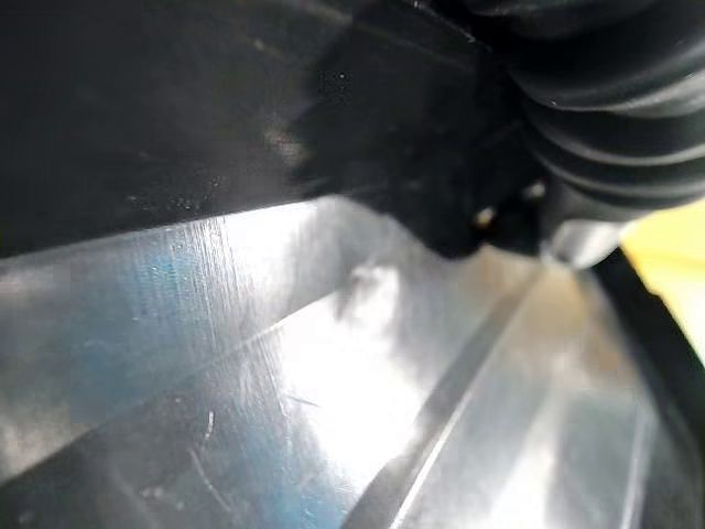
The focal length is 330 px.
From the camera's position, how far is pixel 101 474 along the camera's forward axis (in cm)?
4.3

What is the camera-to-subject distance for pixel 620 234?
68 mm

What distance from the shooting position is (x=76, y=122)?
0.041 metres

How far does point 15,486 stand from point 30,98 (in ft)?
0.148

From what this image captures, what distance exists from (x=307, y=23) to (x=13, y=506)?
0.240 ft

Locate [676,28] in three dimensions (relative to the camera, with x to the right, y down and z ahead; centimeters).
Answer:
(4.1, -3.2, 4.2)

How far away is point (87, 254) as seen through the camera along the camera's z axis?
0.048m

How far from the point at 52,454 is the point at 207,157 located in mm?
46

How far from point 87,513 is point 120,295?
0.028m

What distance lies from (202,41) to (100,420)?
5.1 cm

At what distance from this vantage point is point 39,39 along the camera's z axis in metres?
0.034

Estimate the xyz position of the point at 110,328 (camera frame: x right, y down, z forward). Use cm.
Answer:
(-3.6, 0.8, 4.8)

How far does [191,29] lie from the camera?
0.132ft

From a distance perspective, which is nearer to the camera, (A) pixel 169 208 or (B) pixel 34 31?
(B) pixel 34 31

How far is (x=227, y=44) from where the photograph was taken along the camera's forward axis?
0.142 ft

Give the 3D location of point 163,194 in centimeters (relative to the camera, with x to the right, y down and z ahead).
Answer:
(-3.1, -1.3, 5.3)

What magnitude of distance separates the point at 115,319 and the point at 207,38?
40mm

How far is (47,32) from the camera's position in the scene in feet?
0.111

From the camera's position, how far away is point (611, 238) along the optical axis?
70 millimetres
